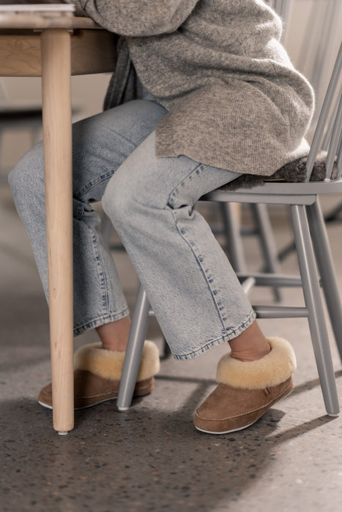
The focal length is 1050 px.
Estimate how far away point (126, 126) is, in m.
1.930
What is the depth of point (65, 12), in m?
1.628
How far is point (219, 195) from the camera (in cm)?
182.9
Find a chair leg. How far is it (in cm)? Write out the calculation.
Pixel: (134, 350)
Edge pixels: (122, 410), (141, 286)
Span in pixels = √((141 - 122)² + (410 - 286)²) = 125 px
True span ≈ 23.4 cm
Distance from the camera = focal length × true span / span in pixels = 1050 × 23.4 / 125 = 196.6 cm
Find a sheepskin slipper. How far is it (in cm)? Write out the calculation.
Pixel: (105, 375)
Edge pixels: (39, 394), (158, 359)
Span in pixels = √((158 - 39)² + (394 - 359)²) = 124 px
True span ≈ 23.5 cm
Distance from the camera = focal length × true span / span in pixels = 1050 × 23.5 / 124 = 199.0 cm
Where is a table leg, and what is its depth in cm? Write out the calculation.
Pixel: (58, 216)
Edge pixels: (56, 28), (61, 432)
Span in pixels = √((61 - 56)² + (432 - 28)²) = 404 px
True span ≈ 67.3 cm
Distance from the camera = focal length × true span / span in pixels = 1050 × 67.3 / 404 = 174.9 cm
